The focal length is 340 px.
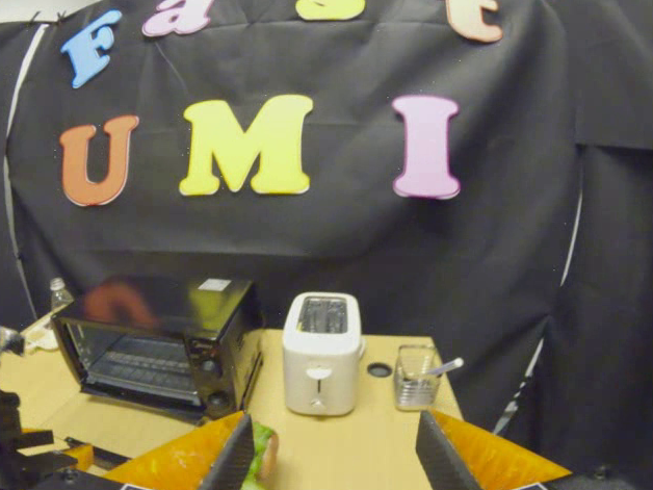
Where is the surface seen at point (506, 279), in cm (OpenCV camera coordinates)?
(49.9, 9.3, 82.2)

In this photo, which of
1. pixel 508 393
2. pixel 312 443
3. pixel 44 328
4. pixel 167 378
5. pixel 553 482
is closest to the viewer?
pixel 553 482

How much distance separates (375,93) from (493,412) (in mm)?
1191

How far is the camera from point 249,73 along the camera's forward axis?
776mm

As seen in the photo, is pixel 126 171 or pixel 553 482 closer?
pixel 553 482

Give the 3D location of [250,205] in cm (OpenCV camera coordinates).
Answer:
(-19.5, -11.9, 84.0)

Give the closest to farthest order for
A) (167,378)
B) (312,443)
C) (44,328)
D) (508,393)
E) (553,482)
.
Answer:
(553,482) → (312,443) → (167,378) → (44,328) → (508,393)

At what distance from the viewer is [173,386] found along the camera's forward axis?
499 mm

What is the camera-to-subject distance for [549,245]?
78.6cm

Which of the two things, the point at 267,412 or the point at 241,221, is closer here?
the point at 267,412

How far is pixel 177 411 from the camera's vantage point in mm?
456

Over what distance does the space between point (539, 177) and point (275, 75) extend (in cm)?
75.9

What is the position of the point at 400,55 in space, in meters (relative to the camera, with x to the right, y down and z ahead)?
(0.191, -0.575, 0.732)

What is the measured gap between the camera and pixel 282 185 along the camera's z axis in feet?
2.720

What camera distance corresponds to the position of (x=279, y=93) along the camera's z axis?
784 mm

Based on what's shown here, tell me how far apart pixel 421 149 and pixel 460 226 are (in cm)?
24.1

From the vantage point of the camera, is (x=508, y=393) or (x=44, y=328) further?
(x=508, y=393)

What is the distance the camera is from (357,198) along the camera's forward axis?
2.671 feet

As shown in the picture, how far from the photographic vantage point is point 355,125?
787 mm

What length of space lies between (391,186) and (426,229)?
0.494 ft

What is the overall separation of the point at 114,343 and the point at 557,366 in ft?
3.779

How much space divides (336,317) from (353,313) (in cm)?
3.5

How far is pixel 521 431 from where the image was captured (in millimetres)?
814
